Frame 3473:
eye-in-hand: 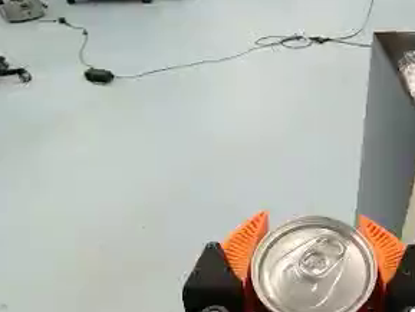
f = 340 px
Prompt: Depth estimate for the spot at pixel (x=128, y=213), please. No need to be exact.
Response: 154 centimetres.

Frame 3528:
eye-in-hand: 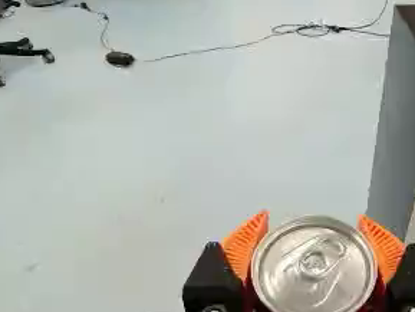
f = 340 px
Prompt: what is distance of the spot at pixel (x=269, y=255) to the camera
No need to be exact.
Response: 16 centimetres.

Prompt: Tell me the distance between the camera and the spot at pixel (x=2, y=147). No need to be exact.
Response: 205 centimetres.

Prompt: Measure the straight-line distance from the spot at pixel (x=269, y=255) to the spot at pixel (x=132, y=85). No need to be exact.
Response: 235 centimetres.

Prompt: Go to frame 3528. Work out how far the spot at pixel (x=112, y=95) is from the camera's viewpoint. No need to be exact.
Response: 233 centimetres.

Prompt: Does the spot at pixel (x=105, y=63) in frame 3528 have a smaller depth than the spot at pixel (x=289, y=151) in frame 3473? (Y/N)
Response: N.

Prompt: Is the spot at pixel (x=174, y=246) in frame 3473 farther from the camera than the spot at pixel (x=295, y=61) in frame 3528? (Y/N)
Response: N.

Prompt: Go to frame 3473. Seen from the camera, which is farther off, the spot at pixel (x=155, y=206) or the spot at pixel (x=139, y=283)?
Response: The spot at pixel (x=155, y=206).

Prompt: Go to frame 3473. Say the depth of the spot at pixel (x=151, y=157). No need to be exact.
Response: 184 centimetres.

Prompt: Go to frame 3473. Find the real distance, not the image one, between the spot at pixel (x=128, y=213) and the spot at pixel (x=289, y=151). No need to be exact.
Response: 75 centimetres.

